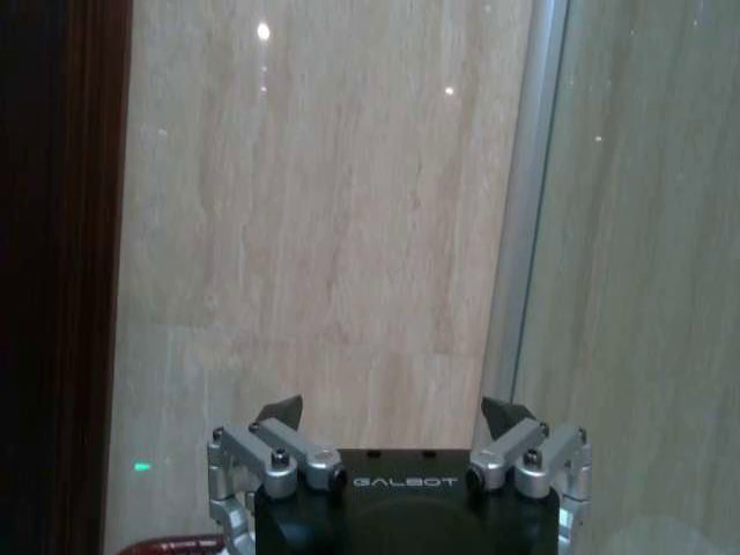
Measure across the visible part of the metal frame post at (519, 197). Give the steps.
True span ≈ 4.9 cm
Endpoints: (507, 196), (541, 201)
Span in the image = √((541 − 507)² + (201 − 196)²) = 34 px
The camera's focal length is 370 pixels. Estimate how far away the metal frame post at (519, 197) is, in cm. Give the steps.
Distance = focal length × true span / span in the image = 370 × 4.9 / 34 = 53.3 cm
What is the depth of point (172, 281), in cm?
45.9
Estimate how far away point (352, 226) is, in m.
0.516
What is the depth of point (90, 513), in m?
0.437
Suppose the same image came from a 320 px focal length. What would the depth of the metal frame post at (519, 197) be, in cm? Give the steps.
Distance = focal length × true span / span in the image = 320 × 4.9 / 34 = 46.1 cm
